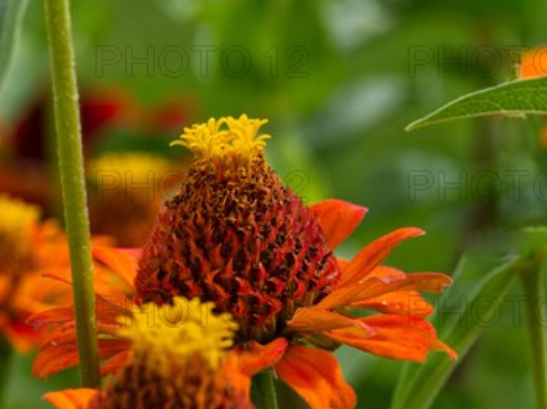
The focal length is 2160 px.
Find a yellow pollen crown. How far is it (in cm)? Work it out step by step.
Location: (178, 333)
Opposite edges: (119, 333), (233, 334)
Size in the image = sqrt((233 - 119)^2 + (334 - 333)^2) = 114 px
Actual size ≈ 1.5 cm
Depth = focal length * actual size / size in the image = 2160 * 1.5 / 114 = 28.4 cm
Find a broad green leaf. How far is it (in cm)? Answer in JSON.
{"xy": [436, 372], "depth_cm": 32.3}
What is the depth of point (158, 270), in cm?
31.0
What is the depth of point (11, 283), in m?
0.43
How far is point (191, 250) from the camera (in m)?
0.31
